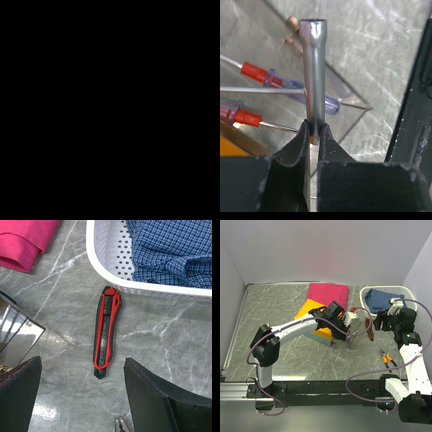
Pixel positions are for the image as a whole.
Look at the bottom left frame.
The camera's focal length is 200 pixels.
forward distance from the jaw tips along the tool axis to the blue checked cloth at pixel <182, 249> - 22.4 centimetres.
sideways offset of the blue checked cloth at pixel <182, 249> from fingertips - Right: 15.5 centimetres.
